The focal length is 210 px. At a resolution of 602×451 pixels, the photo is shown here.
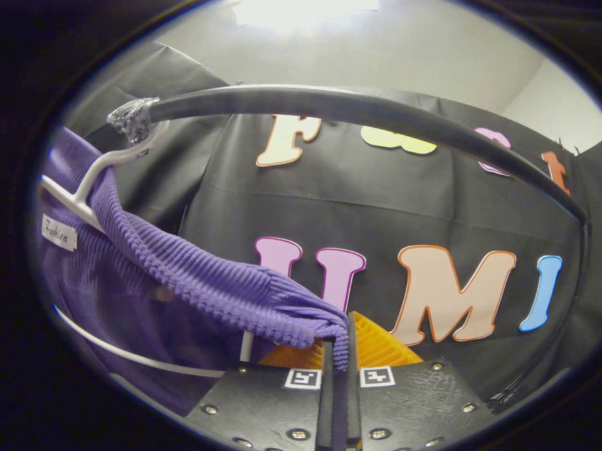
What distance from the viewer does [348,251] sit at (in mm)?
474

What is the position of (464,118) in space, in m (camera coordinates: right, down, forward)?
(0.591, -0.487, 0.466)

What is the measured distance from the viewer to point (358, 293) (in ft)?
1.462

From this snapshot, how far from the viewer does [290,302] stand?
11.9 centimetres

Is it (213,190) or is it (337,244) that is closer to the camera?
(337,244)

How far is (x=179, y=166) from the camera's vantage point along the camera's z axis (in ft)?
1.977

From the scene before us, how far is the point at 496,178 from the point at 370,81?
74.2 cm

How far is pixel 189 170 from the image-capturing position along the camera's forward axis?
25.28 inches

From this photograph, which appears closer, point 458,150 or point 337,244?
point 458,150

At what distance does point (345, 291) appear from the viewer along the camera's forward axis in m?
0.457

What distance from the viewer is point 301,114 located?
0.296 feet

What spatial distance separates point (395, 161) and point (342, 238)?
0.295m

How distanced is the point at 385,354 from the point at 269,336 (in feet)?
0.194

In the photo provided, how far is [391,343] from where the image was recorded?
0.080m

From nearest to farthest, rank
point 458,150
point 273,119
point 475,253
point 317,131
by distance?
point 458,150 < point 475,253 < point 317,131 < point 273,119

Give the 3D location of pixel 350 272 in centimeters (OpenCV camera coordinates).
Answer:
(11.7, 12.9, 46.3)

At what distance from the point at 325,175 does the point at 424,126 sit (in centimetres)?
49.3

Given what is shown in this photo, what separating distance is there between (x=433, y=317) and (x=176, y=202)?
0.883 meters

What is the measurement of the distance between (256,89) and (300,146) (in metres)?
0.581

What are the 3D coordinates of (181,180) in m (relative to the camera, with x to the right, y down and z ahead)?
(-0.440, -0.181, 0.616)

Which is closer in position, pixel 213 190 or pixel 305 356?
pixel 305 356

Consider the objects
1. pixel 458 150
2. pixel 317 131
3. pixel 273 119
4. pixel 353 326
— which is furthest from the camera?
pixel 273 119

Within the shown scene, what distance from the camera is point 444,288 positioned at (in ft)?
1.187
